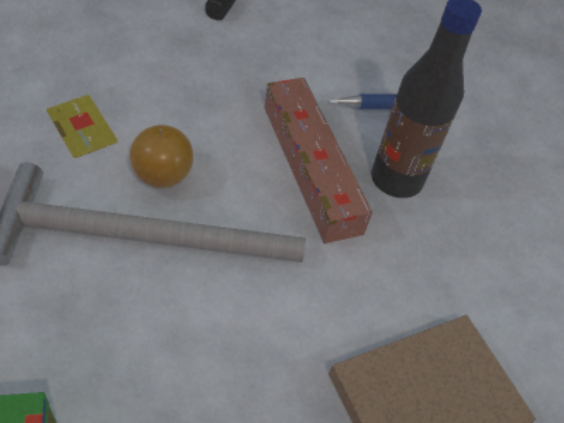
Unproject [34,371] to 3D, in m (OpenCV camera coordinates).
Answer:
(-0.217, 0.140, 0.584)

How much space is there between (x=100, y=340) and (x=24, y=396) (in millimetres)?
114

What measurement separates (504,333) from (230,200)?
300 millimetres

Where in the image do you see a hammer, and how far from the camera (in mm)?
(120,227), 655 mm

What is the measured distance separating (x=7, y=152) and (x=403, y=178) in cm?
43.1

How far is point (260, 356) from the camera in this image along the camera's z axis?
61.9cm

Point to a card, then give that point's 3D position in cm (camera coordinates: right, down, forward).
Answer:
(82, 126), at (-22.9, -9.8, 75.5)

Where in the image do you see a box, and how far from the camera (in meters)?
(316, 161), 0.708 meters

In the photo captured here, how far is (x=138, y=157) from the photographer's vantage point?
26.57 inches

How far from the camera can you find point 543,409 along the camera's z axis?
622 millimetres

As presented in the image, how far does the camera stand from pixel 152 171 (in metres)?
0.674

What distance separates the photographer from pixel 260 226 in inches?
27.68

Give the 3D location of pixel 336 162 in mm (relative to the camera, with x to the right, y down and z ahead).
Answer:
(57, -51, 710)

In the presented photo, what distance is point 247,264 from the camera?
0.674 metres

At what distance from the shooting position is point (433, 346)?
62.0cm

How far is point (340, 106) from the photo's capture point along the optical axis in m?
0.821
